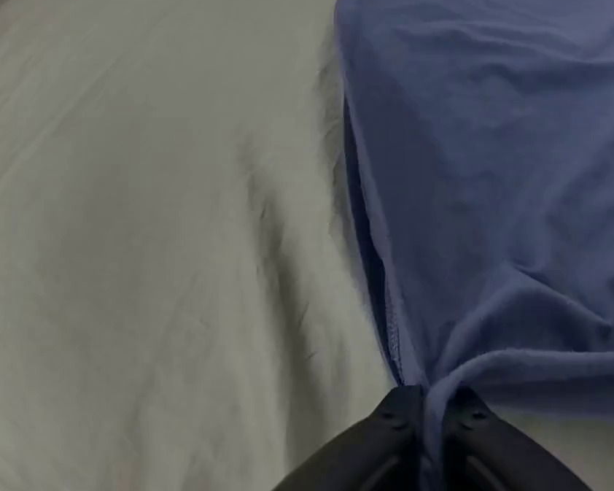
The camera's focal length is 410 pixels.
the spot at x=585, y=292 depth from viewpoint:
5.8 in
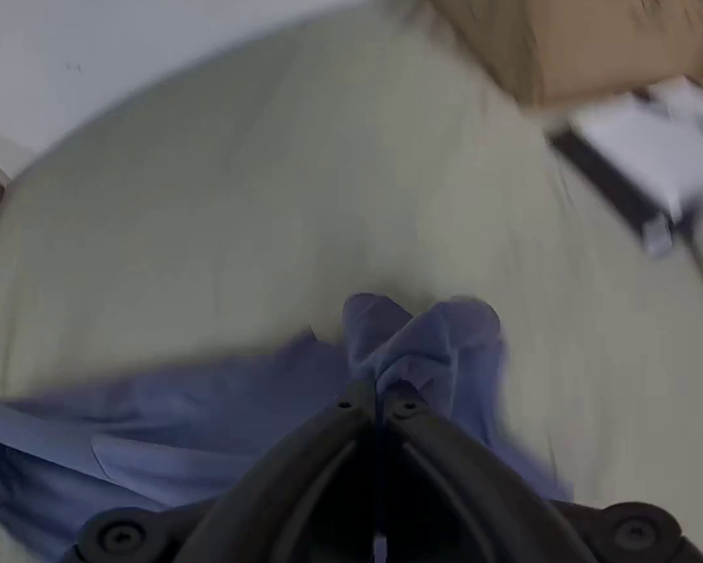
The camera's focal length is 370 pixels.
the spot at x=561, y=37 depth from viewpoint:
10.5 in
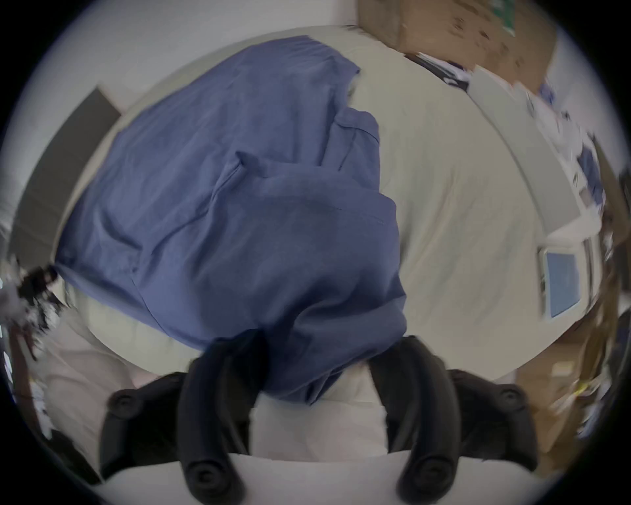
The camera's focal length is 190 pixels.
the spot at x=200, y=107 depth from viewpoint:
7.1 in
